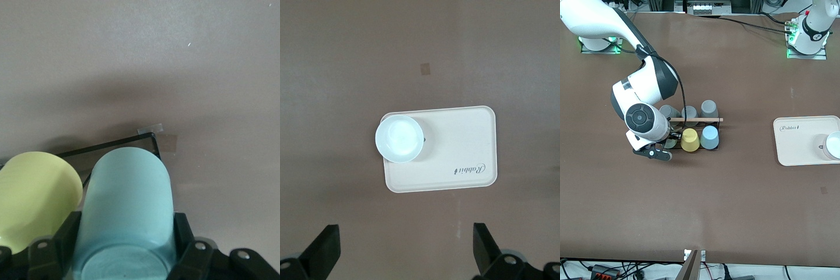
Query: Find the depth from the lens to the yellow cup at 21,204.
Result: approx. 15.1 cm
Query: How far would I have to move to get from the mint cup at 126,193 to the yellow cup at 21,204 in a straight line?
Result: approx. 7.1 cm
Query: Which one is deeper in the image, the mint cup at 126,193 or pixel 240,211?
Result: pixel 240,211
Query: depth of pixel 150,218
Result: approx. 13.2 cm
